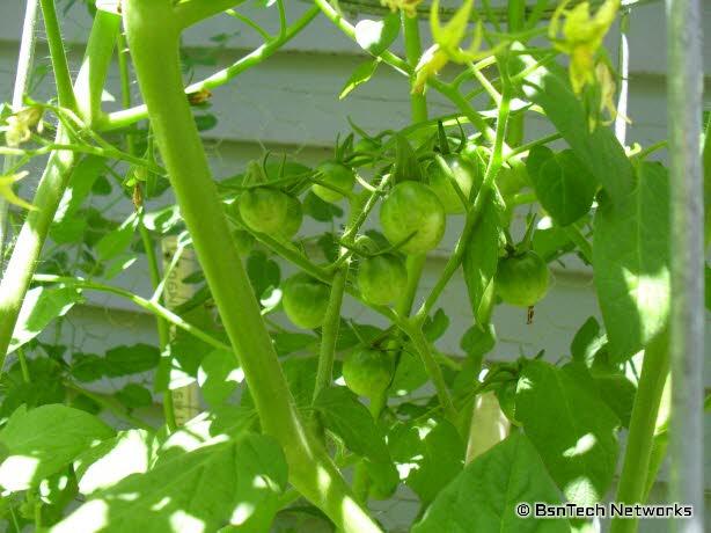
The physical width of the cluster of green tomatoes at (388, 263) comes out to 12cm.
